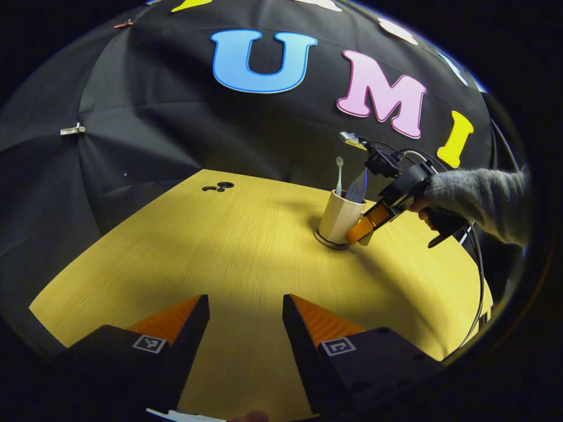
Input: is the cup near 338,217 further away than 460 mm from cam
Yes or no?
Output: no
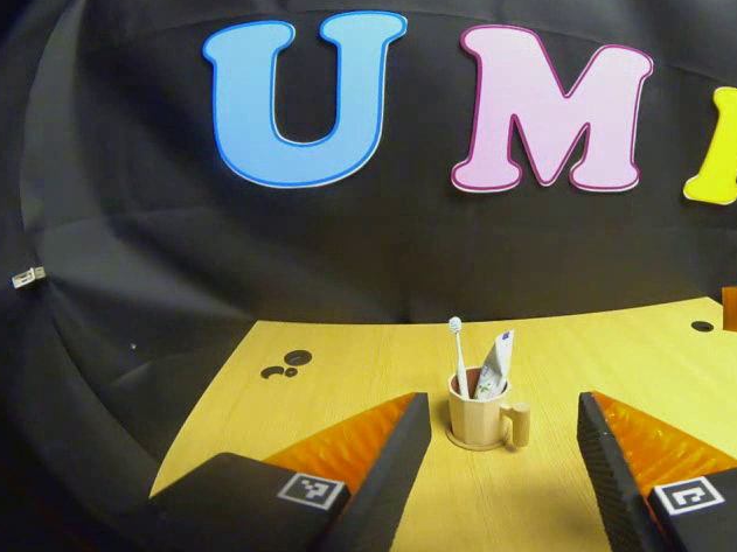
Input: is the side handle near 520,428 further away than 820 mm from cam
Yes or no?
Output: no
